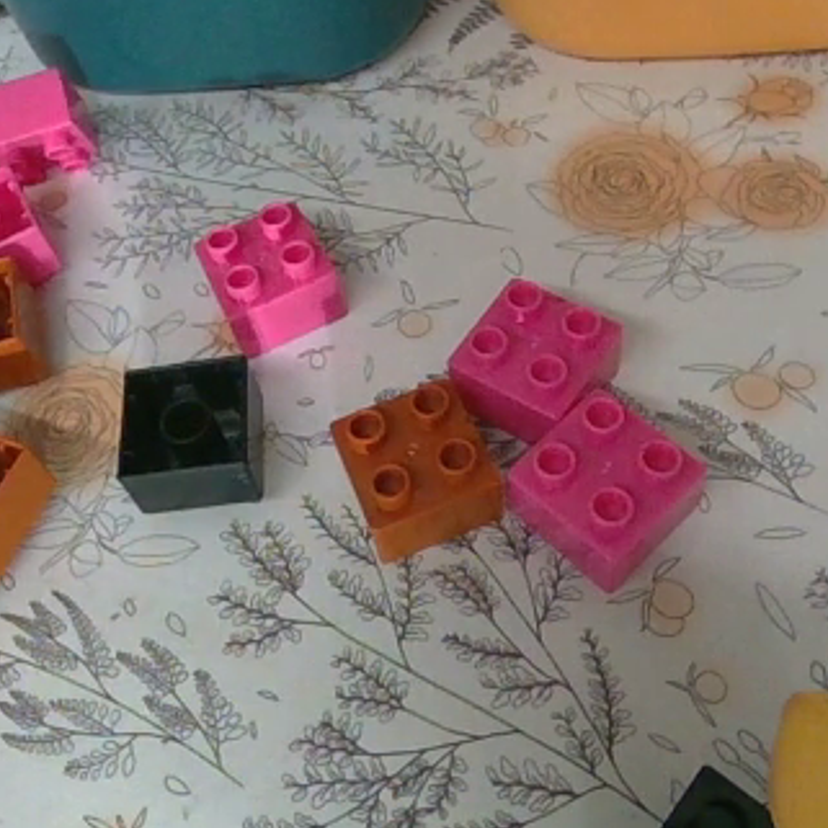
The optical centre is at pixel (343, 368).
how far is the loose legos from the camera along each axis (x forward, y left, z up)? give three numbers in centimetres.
(27.1, 1.9, 2.4)
